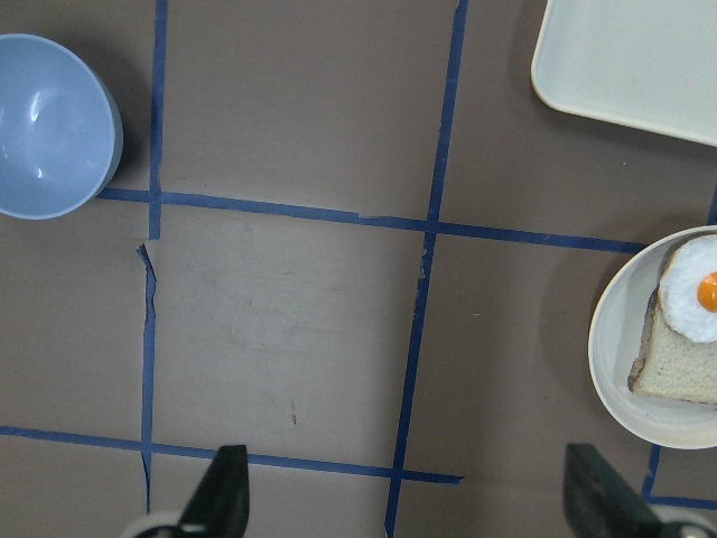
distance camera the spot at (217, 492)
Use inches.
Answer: 4.7
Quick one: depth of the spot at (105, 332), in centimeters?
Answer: 47.4
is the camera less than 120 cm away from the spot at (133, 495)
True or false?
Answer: true
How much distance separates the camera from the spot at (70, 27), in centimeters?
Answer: 42.4
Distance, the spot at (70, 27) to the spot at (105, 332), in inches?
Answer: 10.3
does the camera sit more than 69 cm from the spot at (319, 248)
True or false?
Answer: false
